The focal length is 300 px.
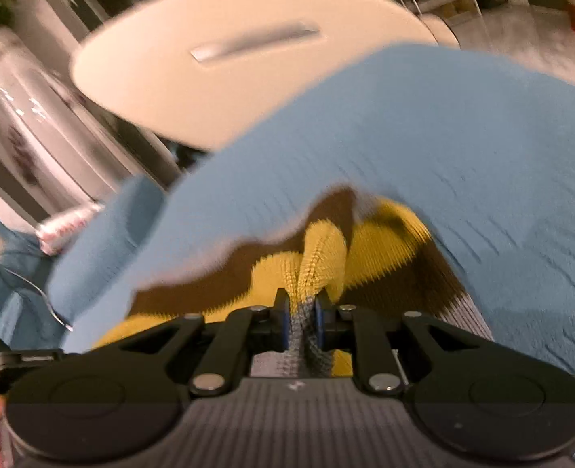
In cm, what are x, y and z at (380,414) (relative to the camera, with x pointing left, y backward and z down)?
(-1.7, -4.7, 3.4)

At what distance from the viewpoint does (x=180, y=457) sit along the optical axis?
0.122ft

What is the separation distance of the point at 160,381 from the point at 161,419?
0.012 m

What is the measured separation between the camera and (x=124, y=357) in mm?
62

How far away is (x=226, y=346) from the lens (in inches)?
2.93

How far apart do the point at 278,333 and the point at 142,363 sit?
0.046 metres

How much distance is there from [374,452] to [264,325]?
0.202 ft

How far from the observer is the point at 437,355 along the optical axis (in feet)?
0.202

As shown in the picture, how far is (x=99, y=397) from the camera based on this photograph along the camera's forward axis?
47 mm

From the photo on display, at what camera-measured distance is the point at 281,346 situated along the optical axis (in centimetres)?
9.6

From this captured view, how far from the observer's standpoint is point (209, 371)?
0.062 meters

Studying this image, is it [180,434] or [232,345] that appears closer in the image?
[180,434]

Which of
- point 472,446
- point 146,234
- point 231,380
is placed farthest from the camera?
point 146,234

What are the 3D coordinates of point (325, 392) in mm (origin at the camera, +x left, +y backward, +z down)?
(-8, -56, 33)

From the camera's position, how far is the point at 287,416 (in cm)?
4.9

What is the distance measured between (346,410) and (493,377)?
0.033 metres

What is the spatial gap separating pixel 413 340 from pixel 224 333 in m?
0.053

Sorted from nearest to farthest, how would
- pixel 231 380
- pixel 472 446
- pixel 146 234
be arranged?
pixel 472 446 < pixel 231 380 < pixel 146 234

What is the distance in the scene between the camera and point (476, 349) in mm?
60

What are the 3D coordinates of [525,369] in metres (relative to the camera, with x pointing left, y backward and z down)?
(-0.055, -0.048, 0.031)

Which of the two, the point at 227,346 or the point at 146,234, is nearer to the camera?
the point at 227,346

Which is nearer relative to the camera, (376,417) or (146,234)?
(376,417)

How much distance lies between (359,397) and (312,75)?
3.127 ft
